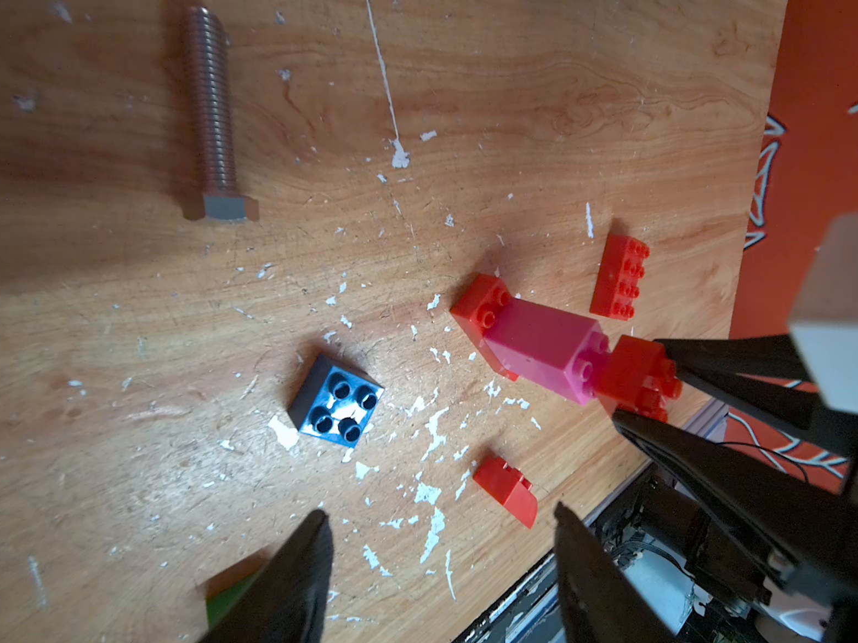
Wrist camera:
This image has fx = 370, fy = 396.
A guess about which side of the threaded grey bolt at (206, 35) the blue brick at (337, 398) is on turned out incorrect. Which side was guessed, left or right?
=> Left
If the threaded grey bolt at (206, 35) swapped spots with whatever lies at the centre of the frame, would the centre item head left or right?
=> Left
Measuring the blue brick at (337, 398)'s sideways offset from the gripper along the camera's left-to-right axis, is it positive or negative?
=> Negative
